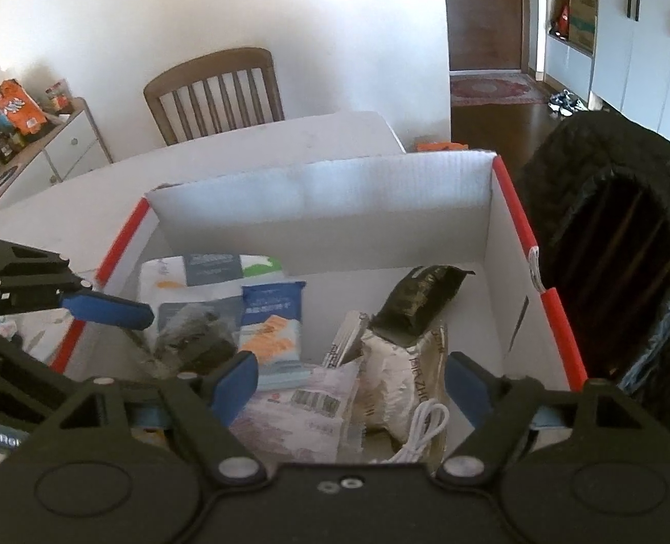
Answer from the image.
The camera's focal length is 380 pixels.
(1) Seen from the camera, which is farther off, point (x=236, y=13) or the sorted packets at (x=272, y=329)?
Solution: point (x=236, y=13)
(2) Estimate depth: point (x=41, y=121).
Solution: 36.2 in
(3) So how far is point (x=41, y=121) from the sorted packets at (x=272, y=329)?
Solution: 50.8 in
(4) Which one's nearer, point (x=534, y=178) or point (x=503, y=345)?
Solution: point (x=503, y=345)
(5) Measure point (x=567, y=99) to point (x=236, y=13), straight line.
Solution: 80.7 in
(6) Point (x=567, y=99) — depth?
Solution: 75.5 in
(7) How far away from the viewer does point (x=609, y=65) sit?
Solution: 59.3 in
